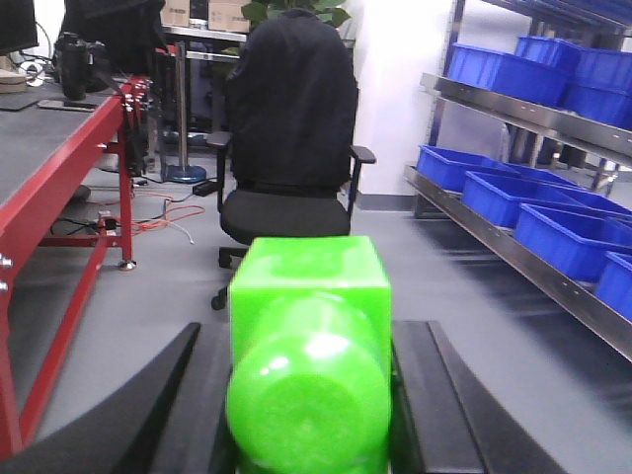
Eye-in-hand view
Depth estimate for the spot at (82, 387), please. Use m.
1.499 m.
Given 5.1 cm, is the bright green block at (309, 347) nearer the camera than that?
No.
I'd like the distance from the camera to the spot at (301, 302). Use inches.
3.4 in.
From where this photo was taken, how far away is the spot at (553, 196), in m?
2.343 m.
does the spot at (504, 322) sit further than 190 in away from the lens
No.
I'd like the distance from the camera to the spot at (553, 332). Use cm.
201.8 cm.
